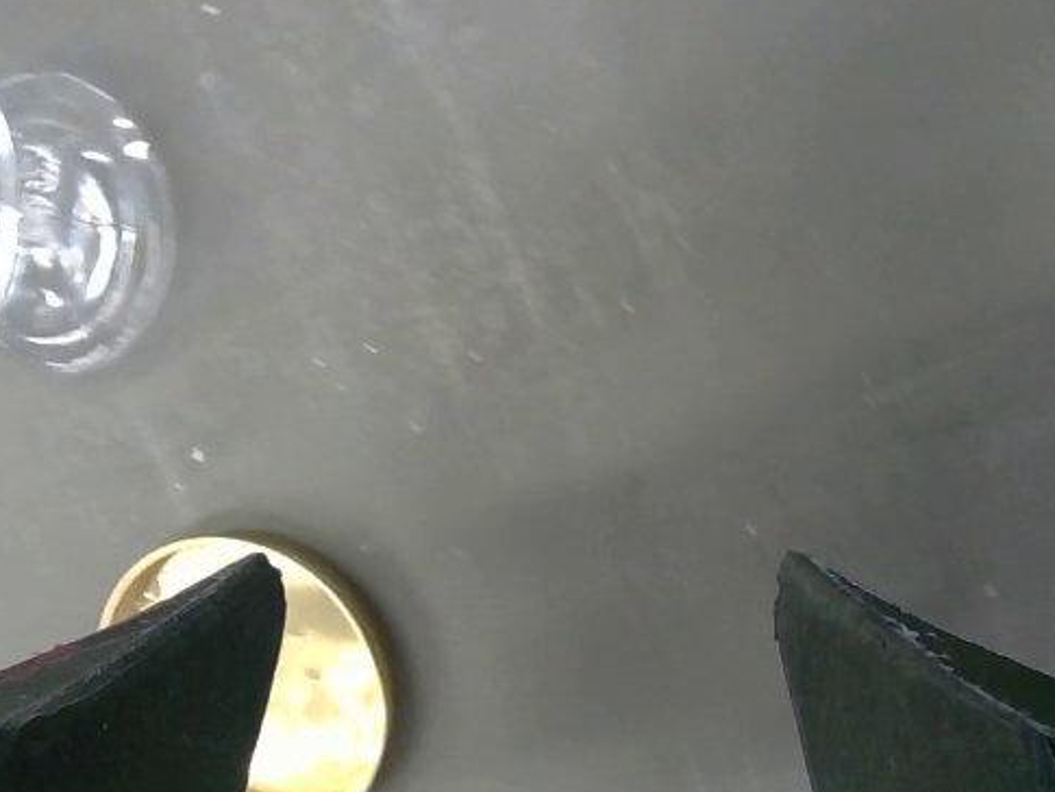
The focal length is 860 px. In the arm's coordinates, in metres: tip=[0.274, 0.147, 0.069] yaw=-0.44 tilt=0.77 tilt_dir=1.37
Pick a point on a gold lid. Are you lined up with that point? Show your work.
Gold lid: at (323, 740)
Where the gripper would land if it went straight down: (582, 520)
Gap right in the image ≈ -0.070 m
Gap up in the image ≈ -0.065 m
Image right, in the arm's axes = (cos(yaw), sin(yaw)) = (cos(-0.44), sin(-0.44)) = (0.905, -0.426)
Image up, in the arm's axes = (-sin(yaw), cos(yaw)) = (0.426, 0.905)
Move = gap right × image right + gap up × image up = -0.070 × (0.905, -0.426) + (-0.065) × (0.426, 0.905) = (-0.091, -0.029) m
New position = tip + move = (0.274, 0.147) + (-0.091, -0.029) = (0.183, 0.118) m
Length of the move = √((-0.091)² + (-0.029)²) = 0.096 m
Lined up (within 0.02 m)? 0.096 ≥ 0.02, so no
